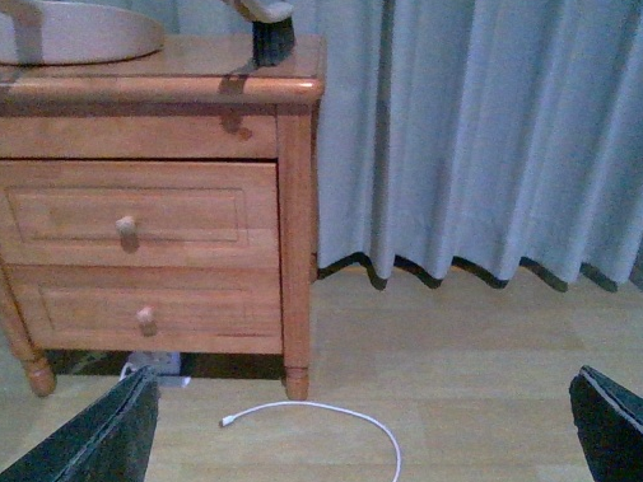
Measure how far the spot at pixel [371, 471] and the spot at pixel [209, 136] are from each other. (Unit: inches) -> roughly 19.8 inches
How far away does the spot at pixel [442, 0] sit from the point where this was shot? (Unit: inches) -> roughly 35.1 inches
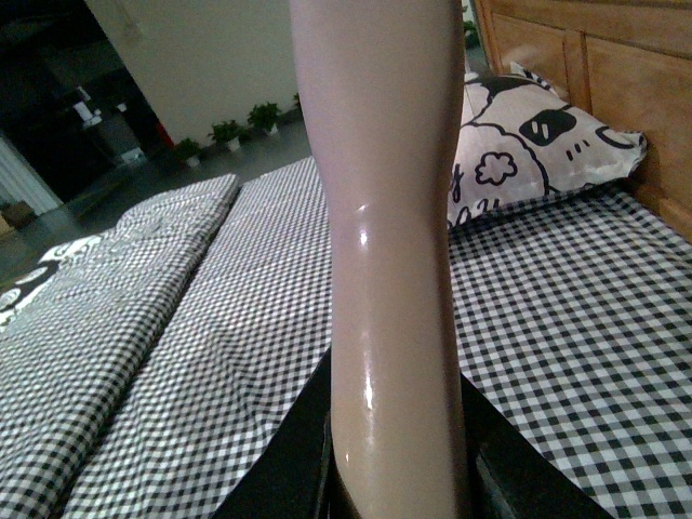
Measure how far the spot at pixel [451, 446] and the spot at pixel [112, 319] are from each other. (Unit: inches) -> roughly 42.8 inches
How far away does the spot at pixel [570, 151] sit from the point where this was shot? (Unit: inches) -> roughly 28.3 inches
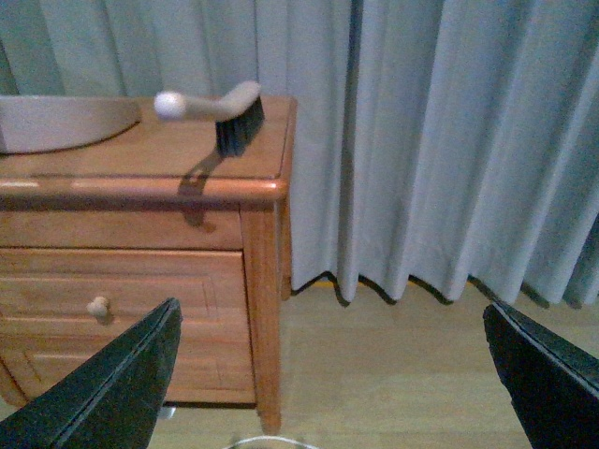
Measure how far the spot at pixel [412, 155] and the spot at pixel [485, 297] are from each other. (Unit: inches) -> roughly 21.1 inches
How far away does the spot at pixel [146, 26] sit from the point where this was shot? (Unit: inches) -> roughly 27.1 inches
